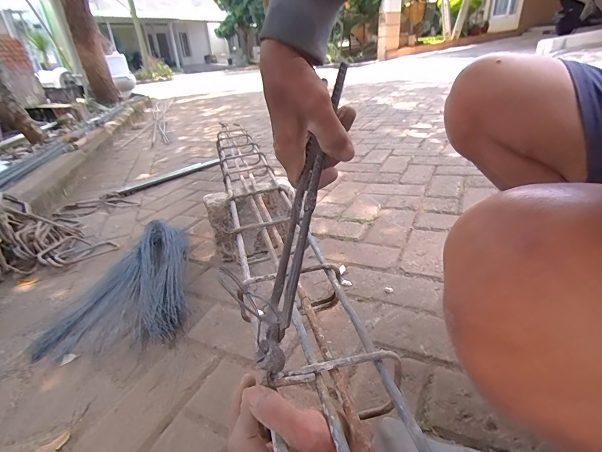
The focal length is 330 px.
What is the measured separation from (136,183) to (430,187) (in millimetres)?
1128

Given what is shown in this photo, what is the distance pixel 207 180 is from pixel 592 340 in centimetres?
132.6

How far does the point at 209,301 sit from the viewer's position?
2.172ft

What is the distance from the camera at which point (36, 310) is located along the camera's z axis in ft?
2.180

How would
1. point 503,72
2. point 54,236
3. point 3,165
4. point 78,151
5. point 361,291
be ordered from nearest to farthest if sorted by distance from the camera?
point 503,72 < point 361,291 < point 54,236 < point 3,165 < point 78,151

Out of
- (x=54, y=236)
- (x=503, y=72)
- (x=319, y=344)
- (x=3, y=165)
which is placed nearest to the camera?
(x=319, y=344)

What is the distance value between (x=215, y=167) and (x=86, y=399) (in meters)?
1.112

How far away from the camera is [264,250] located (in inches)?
31.49

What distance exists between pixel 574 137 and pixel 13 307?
98.7 centimetres

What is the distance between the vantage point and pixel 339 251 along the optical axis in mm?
781

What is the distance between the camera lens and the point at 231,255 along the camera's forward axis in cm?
76.8

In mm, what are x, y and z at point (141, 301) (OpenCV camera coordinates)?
(-316, 149, 649)

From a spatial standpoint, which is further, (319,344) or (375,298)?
(375,298)

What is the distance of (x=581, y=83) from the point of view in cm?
36.2

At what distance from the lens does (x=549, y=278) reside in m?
0.147

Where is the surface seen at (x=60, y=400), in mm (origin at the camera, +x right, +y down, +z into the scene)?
(-360, 262, 491)

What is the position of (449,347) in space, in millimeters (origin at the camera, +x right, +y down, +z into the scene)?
(229, 187, 505)

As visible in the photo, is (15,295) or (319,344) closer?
(319,344)

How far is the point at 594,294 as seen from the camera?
0.452 ft

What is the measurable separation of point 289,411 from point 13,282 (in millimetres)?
818

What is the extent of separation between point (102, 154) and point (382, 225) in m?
1.498

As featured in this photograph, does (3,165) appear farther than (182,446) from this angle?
Yes

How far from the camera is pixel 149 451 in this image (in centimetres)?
41.6
